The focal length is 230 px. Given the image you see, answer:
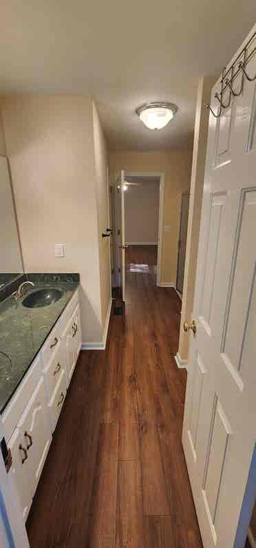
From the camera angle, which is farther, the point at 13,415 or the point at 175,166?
the point at 175,166

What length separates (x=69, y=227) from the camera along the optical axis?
84.0 inches

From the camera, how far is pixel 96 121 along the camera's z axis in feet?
6.66

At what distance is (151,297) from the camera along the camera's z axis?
396cm

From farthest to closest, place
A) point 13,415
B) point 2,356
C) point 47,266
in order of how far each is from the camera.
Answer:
point 47,266 → point 2,356 → point 13,415

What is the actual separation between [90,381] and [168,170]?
3312 mm

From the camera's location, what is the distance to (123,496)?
1293mm

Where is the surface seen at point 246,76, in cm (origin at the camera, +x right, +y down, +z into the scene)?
(36, -59, 69)

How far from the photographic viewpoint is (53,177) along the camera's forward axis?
78.9 inches

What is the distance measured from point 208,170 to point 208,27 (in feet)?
2.44

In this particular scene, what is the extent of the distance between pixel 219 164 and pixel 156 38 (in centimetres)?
85

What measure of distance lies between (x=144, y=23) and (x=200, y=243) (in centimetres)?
109

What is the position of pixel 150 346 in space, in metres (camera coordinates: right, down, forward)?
(0.26, 0.83, 2.63)

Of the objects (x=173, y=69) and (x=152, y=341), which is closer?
(x=173, y=69)

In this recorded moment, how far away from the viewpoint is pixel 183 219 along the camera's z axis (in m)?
3.76

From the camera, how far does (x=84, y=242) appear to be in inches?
85.7

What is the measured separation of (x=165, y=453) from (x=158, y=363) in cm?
89

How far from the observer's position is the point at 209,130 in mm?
1057

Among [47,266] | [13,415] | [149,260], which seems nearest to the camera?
[13,415]

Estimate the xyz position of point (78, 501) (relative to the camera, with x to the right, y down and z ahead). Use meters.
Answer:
(-0.27, 1.26, 1.27)

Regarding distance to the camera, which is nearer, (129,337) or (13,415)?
(13,415)

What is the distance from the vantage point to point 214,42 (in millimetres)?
1242

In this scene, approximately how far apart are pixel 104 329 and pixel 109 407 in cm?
99
